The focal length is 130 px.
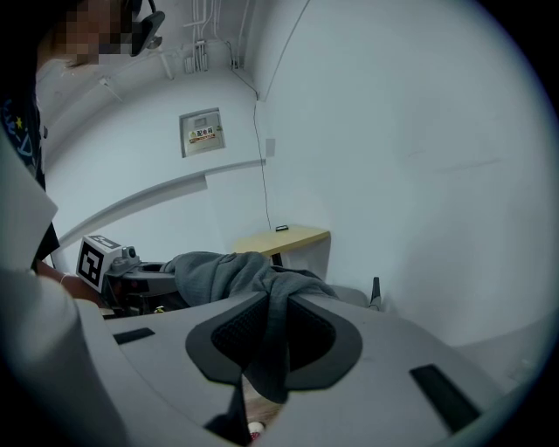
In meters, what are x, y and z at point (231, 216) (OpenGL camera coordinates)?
(-0.483, 0.072, -1.322)

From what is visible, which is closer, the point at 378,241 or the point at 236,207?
the point at 378,241

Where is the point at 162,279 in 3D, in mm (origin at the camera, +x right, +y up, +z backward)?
(-168, -83, -147)

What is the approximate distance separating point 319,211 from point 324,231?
149 millimetres

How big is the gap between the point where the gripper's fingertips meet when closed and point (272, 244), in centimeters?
67.2

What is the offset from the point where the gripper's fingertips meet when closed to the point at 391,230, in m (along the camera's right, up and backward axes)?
(0.460, 0.025, -0.318)

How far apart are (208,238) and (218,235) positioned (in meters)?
0.12

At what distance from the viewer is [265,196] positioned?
140.5 centimetres

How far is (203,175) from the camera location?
127.2 cm

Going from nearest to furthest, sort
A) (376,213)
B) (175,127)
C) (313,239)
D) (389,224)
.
(389,224) → (376,213) → (313,239) → (175,127)

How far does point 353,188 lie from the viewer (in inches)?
22.19

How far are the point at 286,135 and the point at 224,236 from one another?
1128 mm

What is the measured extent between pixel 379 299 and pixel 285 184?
1130 millimetres

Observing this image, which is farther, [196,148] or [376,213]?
[196,148]

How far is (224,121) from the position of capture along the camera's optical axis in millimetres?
1179

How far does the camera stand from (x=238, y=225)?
1.35 m

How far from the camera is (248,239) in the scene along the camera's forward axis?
3.495ft

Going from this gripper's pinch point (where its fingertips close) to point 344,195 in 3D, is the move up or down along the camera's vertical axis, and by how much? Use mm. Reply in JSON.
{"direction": "up", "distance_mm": 193}

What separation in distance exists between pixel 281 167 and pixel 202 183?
0.87m

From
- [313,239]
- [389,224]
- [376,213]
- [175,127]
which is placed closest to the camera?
[389,224]

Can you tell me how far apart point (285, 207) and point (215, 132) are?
1.14 m

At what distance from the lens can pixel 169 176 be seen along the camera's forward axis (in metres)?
1.07

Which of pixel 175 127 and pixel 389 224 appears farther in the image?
pixel 175 127

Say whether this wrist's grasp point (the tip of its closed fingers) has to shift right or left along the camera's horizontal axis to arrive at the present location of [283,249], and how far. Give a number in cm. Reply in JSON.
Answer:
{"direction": "right", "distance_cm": 3.9}

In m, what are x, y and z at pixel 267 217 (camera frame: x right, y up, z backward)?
(-0.107, 0.057, -1.430)

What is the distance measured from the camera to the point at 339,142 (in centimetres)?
55.1

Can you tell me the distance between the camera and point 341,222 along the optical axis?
0.70 meters
